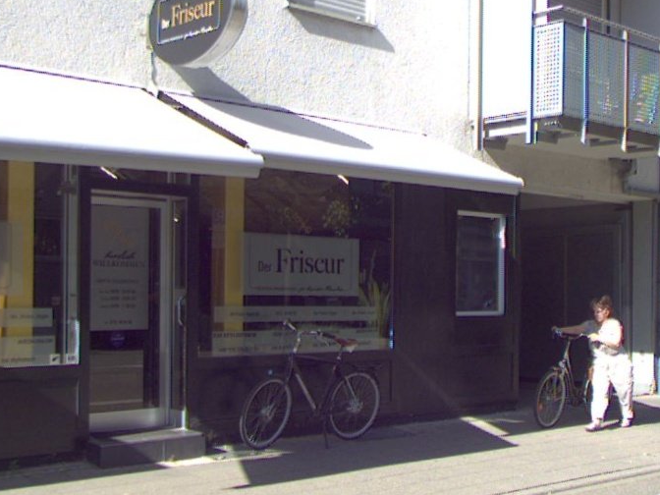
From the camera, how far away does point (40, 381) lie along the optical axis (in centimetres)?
798

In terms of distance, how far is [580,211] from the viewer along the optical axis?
612 inches

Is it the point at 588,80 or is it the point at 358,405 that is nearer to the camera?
the point at 358,405

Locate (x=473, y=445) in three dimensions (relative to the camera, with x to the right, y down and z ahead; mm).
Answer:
(1415, 1880, 9594)

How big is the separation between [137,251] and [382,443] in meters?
2.97

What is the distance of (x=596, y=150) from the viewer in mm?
13161

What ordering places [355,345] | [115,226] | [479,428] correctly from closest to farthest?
1. [115,226]
2. [355,345]
3. [479,428]

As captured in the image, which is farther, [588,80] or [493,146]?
[493,146]

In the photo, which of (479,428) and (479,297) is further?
(479,297)

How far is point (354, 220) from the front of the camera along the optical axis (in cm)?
1061

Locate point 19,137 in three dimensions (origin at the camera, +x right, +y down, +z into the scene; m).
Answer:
(-1.90, -0.65, 5.94)

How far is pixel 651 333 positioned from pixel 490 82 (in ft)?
16.8

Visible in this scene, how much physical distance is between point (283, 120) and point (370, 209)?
7.26 ft

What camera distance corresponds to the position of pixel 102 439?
321 inches

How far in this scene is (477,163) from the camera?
9.69m

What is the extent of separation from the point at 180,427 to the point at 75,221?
6.67 feet

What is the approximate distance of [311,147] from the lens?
7.96m

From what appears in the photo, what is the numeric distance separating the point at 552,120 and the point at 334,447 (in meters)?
4.38

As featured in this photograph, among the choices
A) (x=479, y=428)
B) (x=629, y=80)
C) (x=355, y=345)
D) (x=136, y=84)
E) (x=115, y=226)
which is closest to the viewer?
(x=136, y=84)

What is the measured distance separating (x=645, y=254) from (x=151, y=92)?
8.70 m

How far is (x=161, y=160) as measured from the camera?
663 cm

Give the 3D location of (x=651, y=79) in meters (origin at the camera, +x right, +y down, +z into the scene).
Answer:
(3.84, -1.93, 11.86)

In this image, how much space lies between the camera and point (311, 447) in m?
9.12
